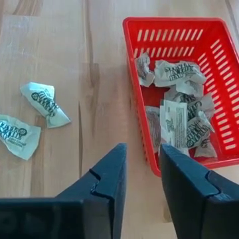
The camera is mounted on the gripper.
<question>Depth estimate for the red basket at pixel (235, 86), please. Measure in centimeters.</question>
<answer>21.4 cm</answer>
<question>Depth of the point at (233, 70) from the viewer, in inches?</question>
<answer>8.5 in</answer>
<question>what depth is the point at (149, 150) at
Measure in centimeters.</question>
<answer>16.7 cm</answer>
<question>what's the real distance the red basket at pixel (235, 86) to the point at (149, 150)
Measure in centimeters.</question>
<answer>12.0 cm</answer>
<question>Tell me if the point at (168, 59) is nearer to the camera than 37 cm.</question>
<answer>Yes</answer>
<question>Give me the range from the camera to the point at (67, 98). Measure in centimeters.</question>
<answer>23.2 cm</answer>
